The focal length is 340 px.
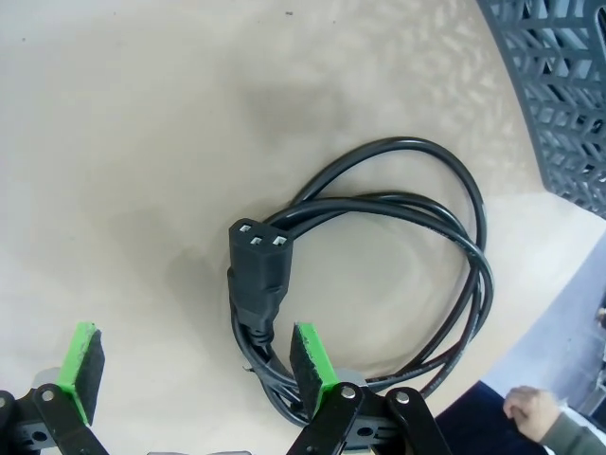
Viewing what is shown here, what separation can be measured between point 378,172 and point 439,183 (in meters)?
0.040

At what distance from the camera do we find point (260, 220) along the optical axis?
0.153 metres

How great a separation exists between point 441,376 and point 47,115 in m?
0.247

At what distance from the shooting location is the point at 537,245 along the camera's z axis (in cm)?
22.2

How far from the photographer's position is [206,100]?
12.9 centimetres

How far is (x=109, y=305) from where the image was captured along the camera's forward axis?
144 mm

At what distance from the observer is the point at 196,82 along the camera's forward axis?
125 millimetres

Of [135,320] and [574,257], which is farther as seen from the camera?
[574,257]

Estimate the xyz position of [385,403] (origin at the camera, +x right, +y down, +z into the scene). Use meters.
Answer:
(0.024, 0.050, 0.091)

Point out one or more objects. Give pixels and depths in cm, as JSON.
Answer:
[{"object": "table", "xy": [379, 275], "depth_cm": 18.2}]

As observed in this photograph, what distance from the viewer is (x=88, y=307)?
14.1 cm

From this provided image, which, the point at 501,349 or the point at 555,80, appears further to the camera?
the point at 501,349

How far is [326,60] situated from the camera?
137mm

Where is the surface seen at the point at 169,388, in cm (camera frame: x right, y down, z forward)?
(-7.3, 8.5, 16.8)

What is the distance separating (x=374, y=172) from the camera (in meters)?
0.162

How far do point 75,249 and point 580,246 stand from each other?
1.260 ft

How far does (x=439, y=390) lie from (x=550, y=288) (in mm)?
136

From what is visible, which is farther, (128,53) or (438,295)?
(438,295)
